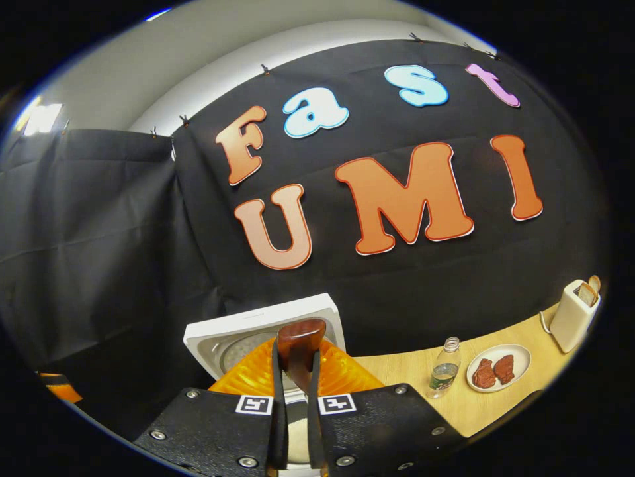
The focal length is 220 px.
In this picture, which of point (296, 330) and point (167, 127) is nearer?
point (296, 330)

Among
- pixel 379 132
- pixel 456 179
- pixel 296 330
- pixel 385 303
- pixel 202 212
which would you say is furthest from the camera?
pixel 202 212

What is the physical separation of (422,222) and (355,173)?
0.251 meters

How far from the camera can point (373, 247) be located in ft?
2.021

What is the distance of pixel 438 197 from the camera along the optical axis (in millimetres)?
524

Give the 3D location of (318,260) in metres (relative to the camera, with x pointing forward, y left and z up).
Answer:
(0.693, -0.004, -0.080)

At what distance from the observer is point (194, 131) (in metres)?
0.832

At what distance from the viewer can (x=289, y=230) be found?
714 millimetres

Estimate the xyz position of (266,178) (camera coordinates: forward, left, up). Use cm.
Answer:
(71.7, 17.9, 24.4)

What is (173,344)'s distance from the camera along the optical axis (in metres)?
0.585

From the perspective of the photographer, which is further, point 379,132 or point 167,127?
point 167,127

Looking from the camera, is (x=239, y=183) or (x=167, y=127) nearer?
(x=239, y=183)

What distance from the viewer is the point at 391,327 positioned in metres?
0.633

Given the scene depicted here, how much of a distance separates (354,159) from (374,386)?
0.626 m

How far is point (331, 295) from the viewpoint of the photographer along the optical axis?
27.55 inches

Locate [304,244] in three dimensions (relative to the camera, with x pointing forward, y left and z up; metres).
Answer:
(0.702, 0.042, -0.021)

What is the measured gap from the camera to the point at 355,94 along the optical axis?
0.552 m

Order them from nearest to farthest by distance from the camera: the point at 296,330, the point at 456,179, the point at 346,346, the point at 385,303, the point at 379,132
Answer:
the point at 296,330, the point at 456,179, the point at 379,132, the point at 385,303, the point at 346,346

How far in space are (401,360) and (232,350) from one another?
1.797ft

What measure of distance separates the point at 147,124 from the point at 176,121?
345mm

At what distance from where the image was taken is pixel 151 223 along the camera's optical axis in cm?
68.9

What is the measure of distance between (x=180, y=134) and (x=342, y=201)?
1005 millimetres

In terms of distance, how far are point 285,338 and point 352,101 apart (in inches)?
29.60
